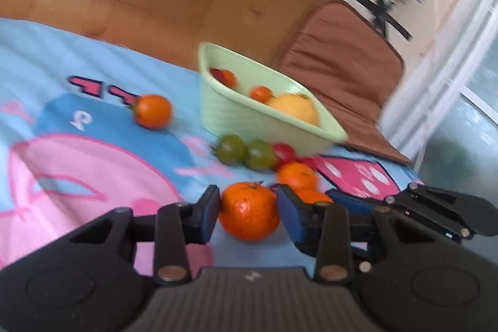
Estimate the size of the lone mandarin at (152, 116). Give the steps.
Real size: about 3.0 cm
Edges: (152, 94), (152, 129)
Size in pixels = 129 - 94 = 35 px
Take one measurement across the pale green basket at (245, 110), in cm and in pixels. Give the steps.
Real size: about 16.1 cm
Edges: (200, 83), (341, 143)
Size in pixels = sqrt((341 - 200)^2 + (143 - 83)^2) = 153 px
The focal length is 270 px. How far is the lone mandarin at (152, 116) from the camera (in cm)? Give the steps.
Distance = focal length * real size / size in pixels = 270 * 3.0 / 35 = 23.1 cm
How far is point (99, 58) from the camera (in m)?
0.278
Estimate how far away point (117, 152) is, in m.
0.183
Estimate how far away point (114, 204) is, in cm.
14.6
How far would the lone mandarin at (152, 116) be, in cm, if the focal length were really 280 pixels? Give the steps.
Distance = focal length * real size / size in pixels = 280 * 3.0 / 35 = 24.0 cm
